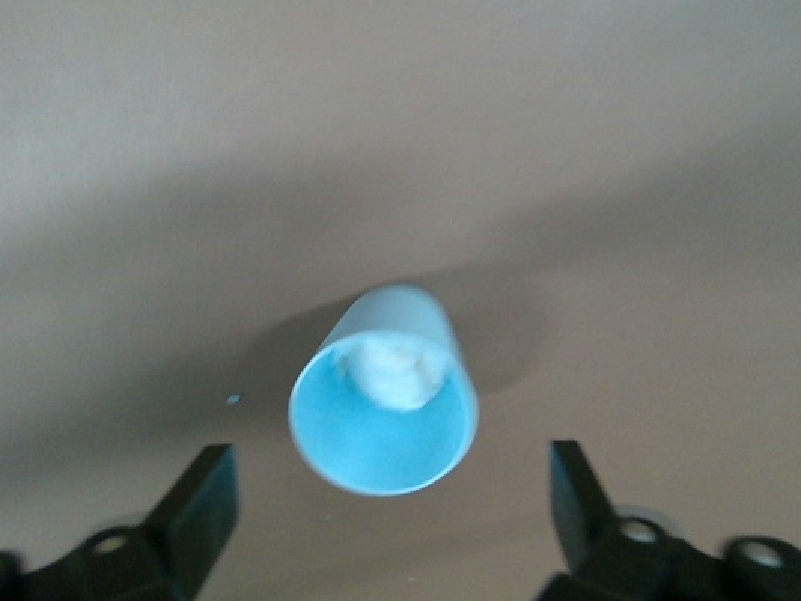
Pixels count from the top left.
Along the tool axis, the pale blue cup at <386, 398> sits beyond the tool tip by 12.8cm.
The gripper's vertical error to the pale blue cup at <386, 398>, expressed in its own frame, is 3.4cm down.
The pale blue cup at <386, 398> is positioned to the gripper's left.
